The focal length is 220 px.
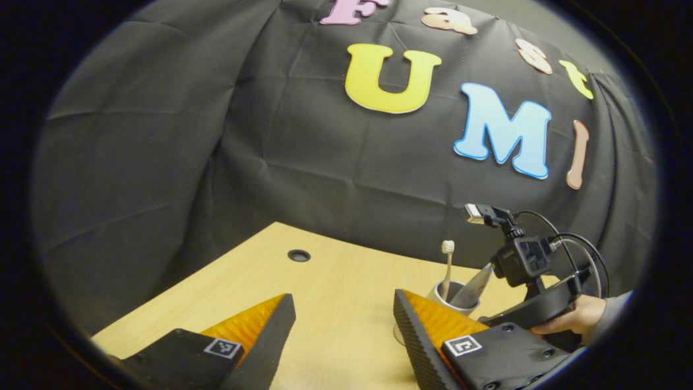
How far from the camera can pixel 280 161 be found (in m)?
0.819

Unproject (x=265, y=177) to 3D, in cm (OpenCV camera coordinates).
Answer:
(-34.2, -8.7, 84.4)

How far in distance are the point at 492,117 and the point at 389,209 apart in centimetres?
58.9

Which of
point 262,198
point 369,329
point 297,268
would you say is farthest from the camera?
point 262,198

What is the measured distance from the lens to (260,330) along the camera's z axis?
8.3 centimetres

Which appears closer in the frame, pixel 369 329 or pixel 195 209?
pixel 369 329

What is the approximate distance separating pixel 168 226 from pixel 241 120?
2.119 feet

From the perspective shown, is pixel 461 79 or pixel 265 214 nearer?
pixel 461 79

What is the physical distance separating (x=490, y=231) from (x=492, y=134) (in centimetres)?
42.1

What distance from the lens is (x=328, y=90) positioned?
2.448 feet

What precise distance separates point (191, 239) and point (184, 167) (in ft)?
1.326

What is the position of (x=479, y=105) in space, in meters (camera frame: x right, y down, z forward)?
(0.514, -0.396, 0.627)

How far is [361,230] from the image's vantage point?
78.6cm

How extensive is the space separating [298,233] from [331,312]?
0.395 meters

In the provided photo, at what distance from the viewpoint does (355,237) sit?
2.605 ft

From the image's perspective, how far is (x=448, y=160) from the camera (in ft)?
2.249

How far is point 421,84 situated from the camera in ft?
2.192

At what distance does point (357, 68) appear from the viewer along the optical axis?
0.713 m

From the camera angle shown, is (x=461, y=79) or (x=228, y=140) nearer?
(x=461, y=79)

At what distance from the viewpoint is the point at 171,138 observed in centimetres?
60.1

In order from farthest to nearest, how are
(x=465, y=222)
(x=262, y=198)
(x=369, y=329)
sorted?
(x=262, y=198)
(x=465, y=222)
(x=369, y=329)

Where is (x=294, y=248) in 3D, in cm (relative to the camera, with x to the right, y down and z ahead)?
(-15.9, 18.5, 61.4)

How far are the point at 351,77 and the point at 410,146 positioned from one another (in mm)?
396
